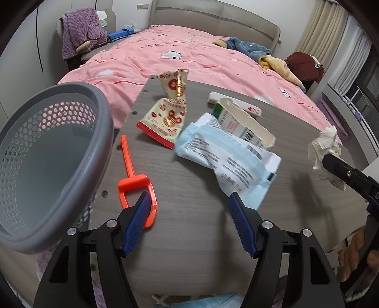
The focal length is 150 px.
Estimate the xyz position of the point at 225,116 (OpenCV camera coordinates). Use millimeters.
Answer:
(41, -53, 161)

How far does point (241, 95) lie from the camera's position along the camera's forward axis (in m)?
0.262

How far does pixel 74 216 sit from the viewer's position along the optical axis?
8.7cm

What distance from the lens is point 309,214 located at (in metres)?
0.149

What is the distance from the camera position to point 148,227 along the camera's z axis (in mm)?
111

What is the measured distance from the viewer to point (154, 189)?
13.1 cm

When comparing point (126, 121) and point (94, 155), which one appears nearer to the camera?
point (94, 155)

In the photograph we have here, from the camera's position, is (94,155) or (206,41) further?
(206,41)

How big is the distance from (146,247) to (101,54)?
2.646 feet

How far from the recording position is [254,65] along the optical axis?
29.46 inches

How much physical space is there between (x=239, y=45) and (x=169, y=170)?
1.235m

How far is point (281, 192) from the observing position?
0.158 meters

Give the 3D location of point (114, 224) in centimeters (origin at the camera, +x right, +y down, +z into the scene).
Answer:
(-4.3, 3.5, 6.9)

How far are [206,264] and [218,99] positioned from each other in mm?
209

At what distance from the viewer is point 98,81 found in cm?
34.8

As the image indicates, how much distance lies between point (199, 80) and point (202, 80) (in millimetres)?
18

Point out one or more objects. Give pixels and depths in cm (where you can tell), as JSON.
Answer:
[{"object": "torn box", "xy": [241, 123], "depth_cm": 15.2}, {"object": "bin", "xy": [55, 152]}, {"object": "blue-white wrapper", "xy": [227, 154], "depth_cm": 12.8}]

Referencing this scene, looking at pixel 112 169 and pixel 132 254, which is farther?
pixel 112 169
